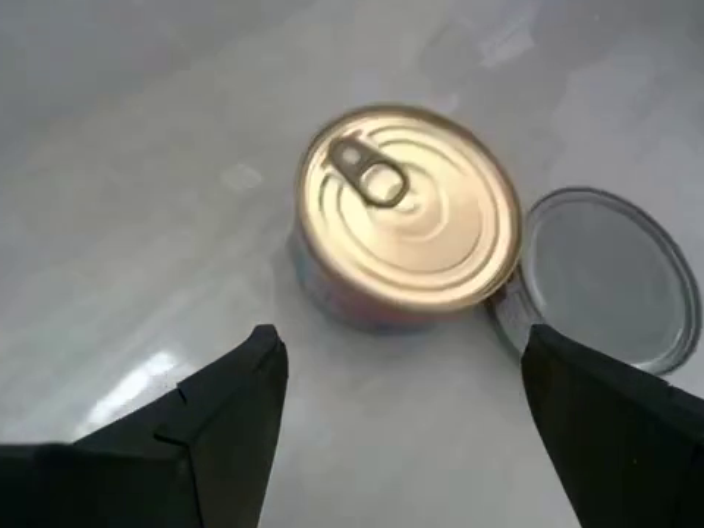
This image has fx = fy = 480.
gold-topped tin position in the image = column 409, row 213
